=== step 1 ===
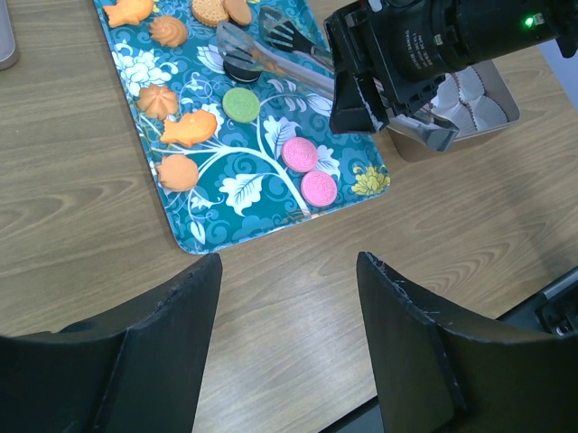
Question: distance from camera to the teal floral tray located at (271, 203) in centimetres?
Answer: 38.7

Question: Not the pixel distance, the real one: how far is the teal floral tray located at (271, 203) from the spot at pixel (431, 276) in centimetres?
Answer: 21.9

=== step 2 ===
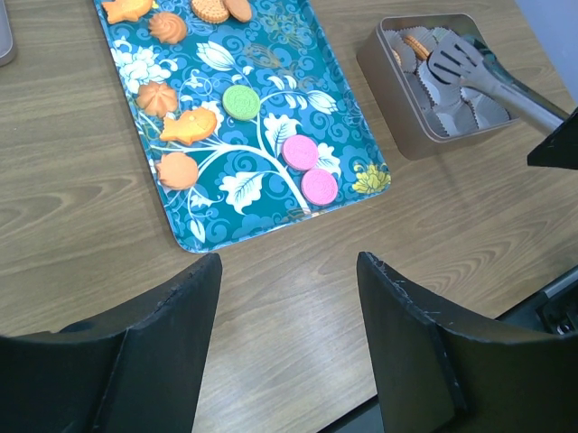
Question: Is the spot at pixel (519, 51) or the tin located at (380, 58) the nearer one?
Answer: tin located at (380, 58)

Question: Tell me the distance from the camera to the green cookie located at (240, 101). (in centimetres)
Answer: 40.2

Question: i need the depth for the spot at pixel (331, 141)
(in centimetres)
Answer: 43.4

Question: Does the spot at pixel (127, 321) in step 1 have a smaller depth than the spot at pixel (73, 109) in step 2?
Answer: Yes

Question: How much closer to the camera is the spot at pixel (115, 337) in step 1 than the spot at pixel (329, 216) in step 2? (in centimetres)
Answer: 34.4

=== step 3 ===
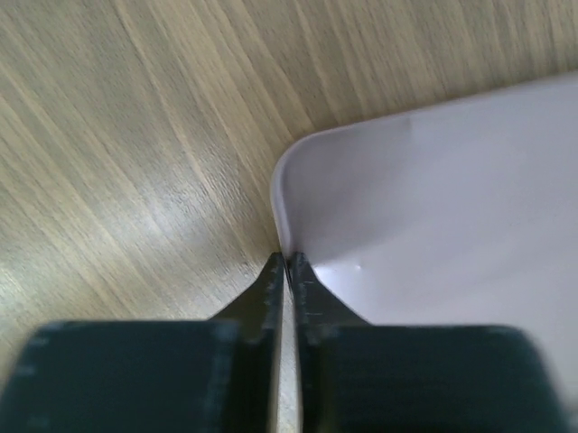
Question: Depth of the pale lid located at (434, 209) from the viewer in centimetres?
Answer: 15.1

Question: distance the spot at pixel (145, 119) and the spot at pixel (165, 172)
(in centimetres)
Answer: 2.0

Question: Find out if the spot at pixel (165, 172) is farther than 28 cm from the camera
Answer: No

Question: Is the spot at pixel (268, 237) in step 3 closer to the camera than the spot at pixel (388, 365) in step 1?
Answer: No

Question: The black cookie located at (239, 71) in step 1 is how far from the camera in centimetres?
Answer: 41.1

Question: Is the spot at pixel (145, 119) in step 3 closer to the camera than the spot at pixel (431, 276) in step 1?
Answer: Yes

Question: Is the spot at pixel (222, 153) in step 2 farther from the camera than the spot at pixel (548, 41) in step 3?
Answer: Yes

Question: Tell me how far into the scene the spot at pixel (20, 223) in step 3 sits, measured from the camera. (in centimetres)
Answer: 14.0

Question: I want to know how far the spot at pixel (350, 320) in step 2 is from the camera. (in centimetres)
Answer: 38.0

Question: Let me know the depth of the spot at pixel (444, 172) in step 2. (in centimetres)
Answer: 48.7

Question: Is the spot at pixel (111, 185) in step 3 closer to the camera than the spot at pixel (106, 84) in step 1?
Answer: Yes

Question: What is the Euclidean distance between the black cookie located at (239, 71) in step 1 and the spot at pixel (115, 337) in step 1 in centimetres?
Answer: 39.9

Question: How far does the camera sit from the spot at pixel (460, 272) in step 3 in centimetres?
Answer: 16.3

